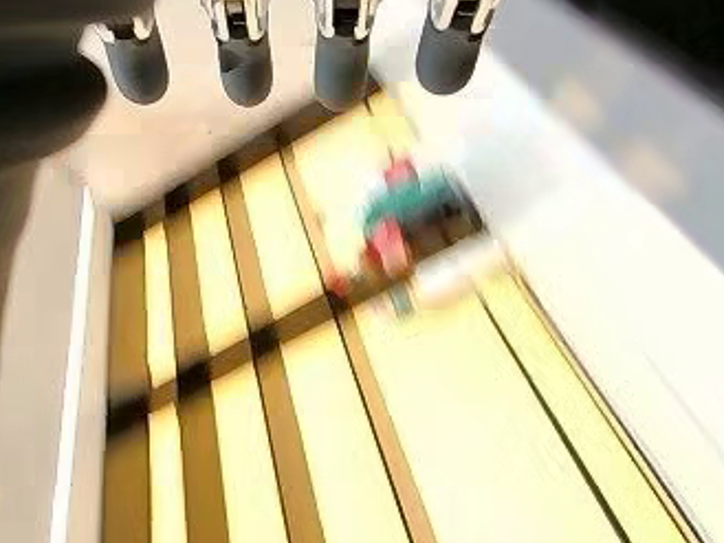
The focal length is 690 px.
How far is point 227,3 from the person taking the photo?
0.520 feet

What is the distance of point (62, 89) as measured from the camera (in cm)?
5.2

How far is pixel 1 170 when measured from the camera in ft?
0.18

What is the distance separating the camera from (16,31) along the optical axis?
0.05 meters

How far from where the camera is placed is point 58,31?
50 mm
